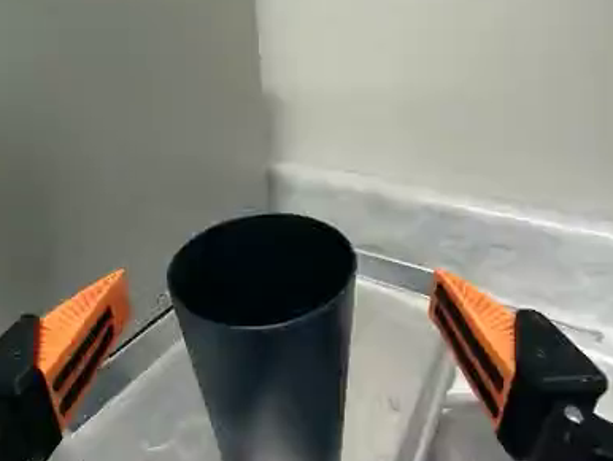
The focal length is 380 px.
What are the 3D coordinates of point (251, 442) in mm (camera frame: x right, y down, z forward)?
(-26, 98, 186)

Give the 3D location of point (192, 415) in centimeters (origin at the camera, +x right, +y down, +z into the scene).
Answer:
(-8.8, 14.1, 30.1)

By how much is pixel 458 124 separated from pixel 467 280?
6.39 inches

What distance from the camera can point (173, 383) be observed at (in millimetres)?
327

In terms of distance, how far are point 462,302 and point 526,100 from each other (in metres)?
0.276

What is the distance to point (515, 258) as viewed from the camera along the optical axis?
1.278ft

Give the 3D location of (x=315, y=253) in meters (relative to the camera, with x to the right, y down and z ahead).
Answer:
(0.004, 0.012, 0.209)

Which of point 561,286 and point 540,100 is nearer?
point 540,100

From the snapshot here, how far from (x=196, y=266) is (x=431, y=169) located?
1.003ft

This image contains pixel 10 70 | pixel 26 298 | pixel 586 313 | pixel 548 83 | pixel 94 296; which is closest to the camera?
pixel 94 296

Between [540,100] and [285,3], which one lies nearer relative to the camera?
[540,100]

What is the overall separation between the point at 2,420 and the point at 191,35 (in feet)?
0.927

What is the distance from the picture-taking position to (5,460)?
9.2 cm

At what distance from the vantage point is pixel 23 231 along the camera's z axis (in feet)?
0.722

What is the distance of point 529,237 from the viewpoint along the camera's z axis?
0.376 meters

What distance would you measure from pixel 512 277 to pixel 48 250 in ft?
1.327

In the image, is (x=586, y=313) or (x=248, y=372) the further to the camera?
(x=586, y=313)

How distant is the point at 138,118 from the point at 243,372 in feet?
0.666

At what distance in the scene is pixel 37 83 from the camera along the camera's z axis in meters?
0.202

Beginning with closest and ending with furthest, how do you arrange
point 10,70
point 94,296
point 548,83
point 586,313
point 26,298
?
point 94,296 → point 10,70 → point 26,298 → point 548,83 → point 586,313

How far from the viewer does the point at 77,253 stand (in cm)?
25.6

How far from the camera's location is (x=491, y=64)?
34.5 centimetres

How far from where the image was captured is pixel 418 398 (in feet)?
1.001
